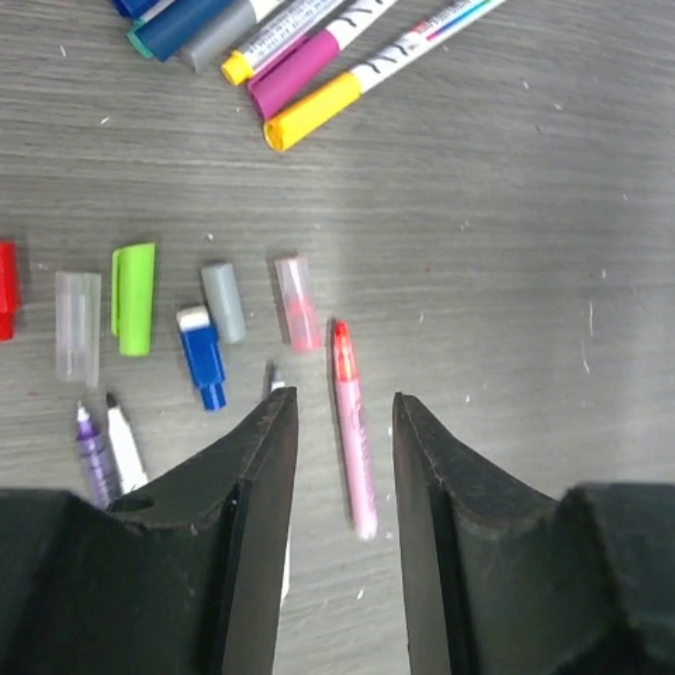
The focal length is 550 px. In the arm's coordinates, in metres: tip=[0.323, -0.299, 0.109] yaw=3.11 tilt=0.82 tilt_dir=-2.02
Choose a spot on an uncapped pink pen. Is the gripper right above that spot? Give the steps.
Uncapped pink pen: at (353, 429)
Going straight down, the gripper lands at: (256, 348)
Error right in the picture ≈ 0.042 m
Error up in the picture ≈ -0.038 m
Picture right, in the arm's axes = (cos(yaw), sin(yaw)) = (cos(3.11), sin(3.11)) = (-1.000, 0.032)
Picture up, in the arm's axes = (-sin(yaw), cos(yaw)) = (-0.032, -1.000)
Move = error right × picture right + error up × picture up = 0.042 × (-1.000, 0.032) + (-0.038) × (-0.032, -1.000) = (-0.041, 0.039) m
Target = tip + move = (0.323, -0.299) + (-0.041, 0.039) = (0.282, -0.260) m
Length of the move = √((-0.041)² + 0.039²) = 0.057 m
Lined up (within 0.02 m)? 0.057 ≥ 0.02, so no
